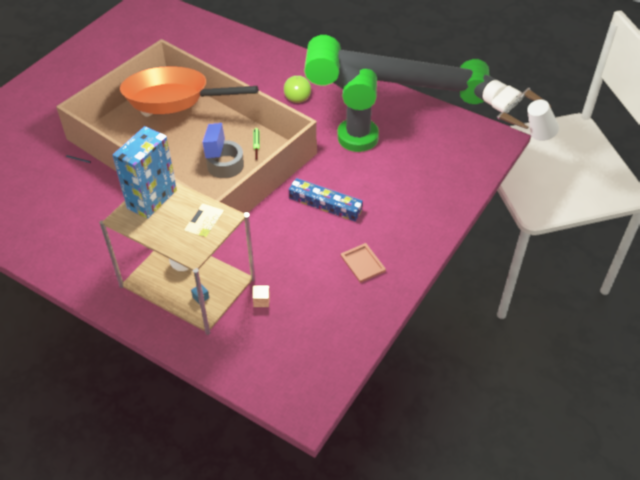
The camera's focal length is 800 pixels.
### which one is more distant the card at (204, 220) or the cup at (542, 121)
The cup.

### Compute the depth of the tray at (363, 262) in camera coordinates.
About 1.99 m.

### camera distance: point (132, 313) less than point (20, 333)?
Yes.

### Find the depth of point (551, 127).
About 2.16 m.

